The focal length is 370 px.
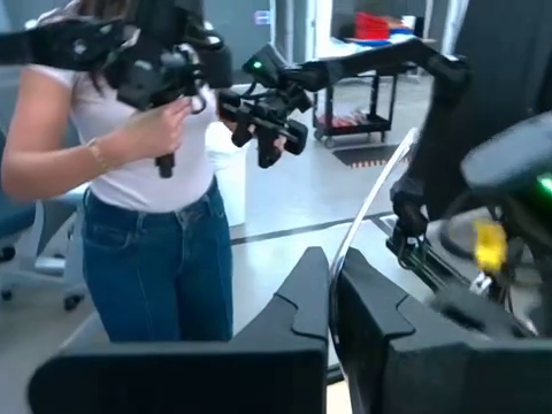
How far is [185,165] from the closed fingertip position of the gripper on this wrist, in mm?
639

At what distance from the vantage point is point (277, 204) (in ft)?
10.202

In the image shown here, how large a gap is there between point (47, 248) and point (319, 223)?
5.884 feet

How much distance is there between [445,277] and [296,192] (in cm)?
258.9

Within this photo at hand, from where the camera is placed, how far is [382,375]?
0.061 m

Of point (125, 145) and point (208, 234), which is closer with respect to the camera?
point (125, 145)

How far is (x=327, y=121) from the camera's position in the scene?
4.478 metres

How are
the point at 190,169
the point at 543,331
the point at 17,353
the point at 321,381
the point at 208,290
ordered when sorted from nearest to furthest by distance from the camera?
the point at 321,381, the point at 543,331, the point at 190,169, the point at 208,290, the point at 17,353

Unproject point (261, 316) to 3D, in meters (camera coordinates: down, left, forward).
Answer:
(0.020, 0.003, 0.067)

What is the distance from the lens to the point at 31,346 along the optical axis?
168.9 centimetres

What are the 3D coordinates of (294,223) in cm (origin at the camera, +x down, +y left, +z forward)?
(12.6, -14.7, 283.7)

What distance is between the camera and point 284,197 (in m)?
3.244

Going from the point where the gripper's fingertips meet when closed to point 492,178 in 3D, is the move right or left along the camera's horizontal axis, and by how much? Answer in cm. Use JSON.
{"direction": "right", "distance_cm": 11.6}

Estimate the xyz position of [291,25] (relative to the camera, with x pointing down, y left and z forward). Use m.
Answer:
(-2.277, -0.199, 4.673)

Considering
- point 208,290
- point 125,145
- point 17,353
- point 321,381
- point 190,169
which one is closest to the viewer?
point 321,381

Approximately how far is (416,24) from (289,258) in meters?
3.774

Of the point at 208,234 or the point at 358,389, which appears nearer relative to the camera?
the point at 358,389

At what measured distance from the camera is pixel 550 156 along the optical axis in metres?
0.201

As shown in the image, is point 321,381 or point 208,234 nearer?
point 321,381

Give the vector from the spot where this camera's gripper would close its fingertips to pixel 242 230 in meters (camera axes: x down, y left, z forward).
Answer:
(0.154, 0.260, 2.644)

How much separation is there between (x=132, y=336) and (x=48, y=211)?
899 mm

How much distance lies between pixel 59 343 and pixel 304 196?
208.6cm

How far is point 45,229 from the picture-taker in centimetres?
144.2

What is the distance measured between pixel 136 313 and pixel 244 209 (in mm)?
2134

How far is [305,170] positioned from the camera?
3.762 m

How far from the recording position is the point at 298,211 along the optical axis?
9.865ft

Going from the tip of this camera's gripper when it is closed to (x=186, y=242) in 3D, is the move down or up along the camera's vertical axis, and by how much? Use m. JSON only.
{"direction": "down", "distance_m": 0.053}
